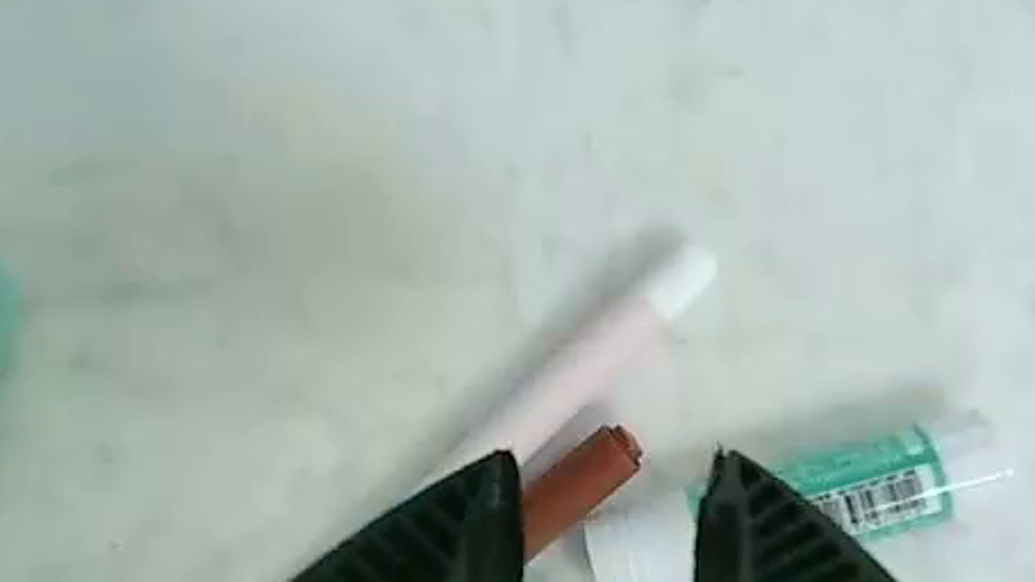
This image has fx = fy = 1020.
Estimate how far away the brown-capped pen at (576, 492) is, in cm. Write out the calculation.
Actual span ≈ 1.4 cm
Edge pixels: (553, 461), (591, 512)
Span in the image = √((591 - 553)² + (512 - 461)²) = 64 px
Depth = focal length × actual span / span in the image = 1020 × 1.4 / 64 = 22.3 cm
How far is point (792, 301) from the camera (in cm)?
23.2
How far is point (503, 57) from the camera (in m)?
0.232
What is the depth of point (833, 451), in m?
0.227
